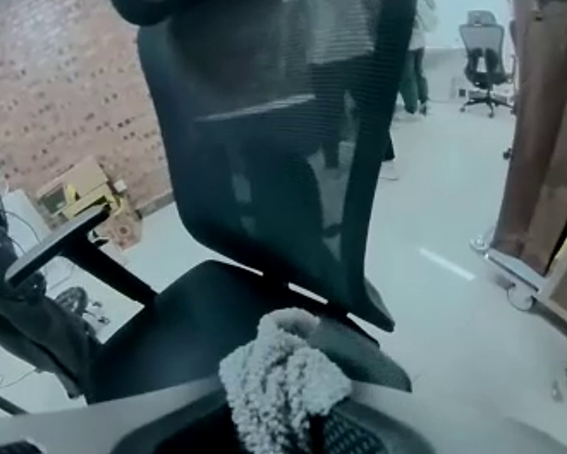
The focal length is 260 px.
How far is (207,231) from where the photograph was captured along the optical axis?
0.544 metres

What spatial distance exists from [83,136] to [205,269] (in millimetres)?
2111

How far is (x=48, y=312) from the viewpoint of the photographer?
2.581ft

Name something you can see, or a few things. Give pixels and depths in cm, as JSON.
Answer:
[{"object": "cloth", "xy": [280, 394], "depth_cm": 7.9}]

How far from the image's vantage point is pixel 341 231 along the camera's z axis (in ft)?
1.051

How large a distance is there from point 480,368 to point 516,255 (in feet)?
1.456

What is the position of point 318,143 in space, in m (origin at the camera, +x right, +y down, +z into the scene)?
(0.041, -0.096, 0.293)

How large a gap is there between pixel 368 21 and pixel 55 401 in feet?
6.151

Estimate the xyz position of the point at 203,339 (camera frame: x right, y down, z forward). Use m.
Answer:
(-0.154, 0.216, 0.457)

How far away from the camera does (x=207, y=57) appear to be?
1.110 ft

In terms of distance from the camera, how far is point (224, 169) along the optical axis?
418 millimetres

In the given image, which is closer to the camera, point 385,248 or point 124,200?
point 385,248

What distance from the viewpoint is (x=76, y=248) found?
44.5 centimetres

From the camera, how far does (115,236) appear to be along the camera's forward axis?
190.4cm

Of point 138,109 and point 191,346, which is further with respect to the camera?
point 138,109

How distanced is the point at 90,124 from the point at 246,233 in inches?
89.09

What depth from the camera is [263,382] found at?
81 mm

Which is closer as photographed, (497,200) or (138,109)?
(497,200)
